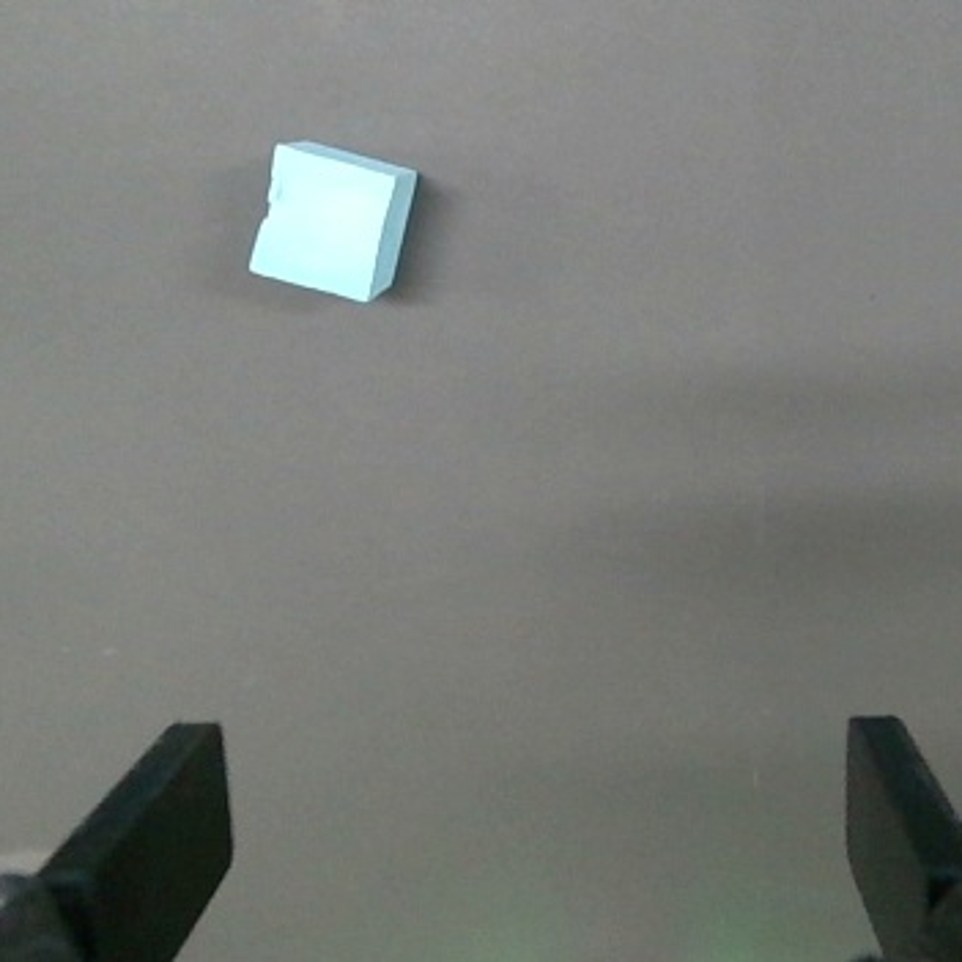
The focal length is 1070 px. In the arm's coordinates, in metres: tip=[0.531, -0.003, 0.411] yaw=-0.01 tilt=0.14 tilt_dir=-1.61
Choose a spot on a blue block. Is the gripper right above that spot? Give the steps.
Blue block: pixel (341, 204)
Where the gripper would land: (591, 331)
Offset right in the image ~ -0.115 m
Offset up in the image ~ 0.073 m
Image right, in the arm's axes = (cos(yaw), sin(yaw)) = (cos(-0.01), sin(-0.01)) = (1.000, -0.010)
Image up, in the arm's axes = (-sin(yaw), cos(yaw)) = (0.010, 1.000)
Move = offset right * image right + offset up * image up = -0.115 * (1.000, -0.010) + 0.073 * (0.010, 1.000) = (-0.114, 0.074) m
Target = tip + move = (0.531, -0.003) + (-0.114, 0.074) = (0.417, 0.071) m
Length of the move = sqrt((-0.114)**2 + 0.074**2) = 0.136 m
Lined up (within 0.02 m)? 0.136 >= 0.02, so no
